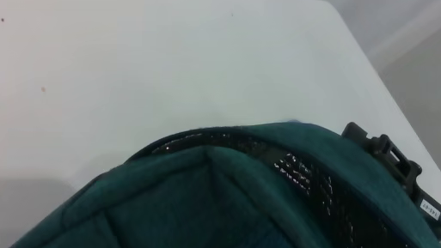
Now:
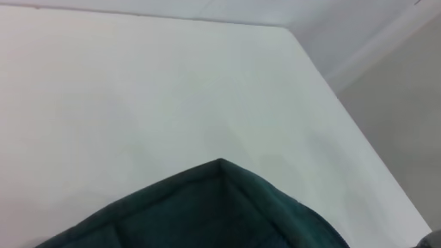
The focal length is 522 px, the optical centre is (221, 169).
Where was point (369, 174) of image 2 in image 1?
[406, 151]
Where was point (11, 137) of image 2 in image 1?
[72, 84]
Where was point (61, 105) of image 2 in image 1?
[116, 59]
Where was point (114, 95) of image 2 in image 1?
[165, 53]
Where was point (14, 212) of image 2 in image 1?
[74, 153]
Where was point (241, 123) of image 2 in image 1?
[283, 90]
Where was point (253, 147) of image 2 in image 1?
[294, 114]
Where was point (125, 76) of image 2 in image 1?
[175, 36]
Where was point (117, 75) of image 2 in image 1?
[168, 35]
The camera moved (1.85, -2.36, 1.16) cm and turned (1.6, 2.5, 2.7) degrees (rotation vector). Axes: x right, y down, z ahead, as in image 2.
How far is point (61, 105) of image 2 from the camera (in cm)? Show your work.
Same point in image 1: (116, 59)
Lens distortion: small
Without the rotation = (116, 59) rotated by (-1.6, -2.5, -2.7) degrees = (88, 79)
Parallax in x = 88 − 61 = 27 px
Pixels from centre = 88 − 221 = -133 px
Depth = (focal length × move right − pixels from centre × move ahead) / parallax = (522 × 1.85 − (-133) × 1.16) / 27 = (965.7 − (-154.28)) / 27 = 1119.98 / 27 = 41.5 cm
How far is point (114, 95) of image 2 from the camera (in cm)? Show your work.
Same point in image 1: (165, 53)
Lens distortion: small
Without the rotation = (165, 53) rotated by (-1.6, -2.5, -2.7) degrees = (137, 71)
Parallax in y = 71 − 95 = -24 px
Pixels from centre = 71 − 169 = -98 px
Depth = (focal length × move down − pixels from centre × move ahead) / parallax = (522 × (-2.36) − (-98) × 1.16) / (-24) = (-1231.92 − (-113.68)) / (-24) = -1118.24 / (-24) = 46.6 cm
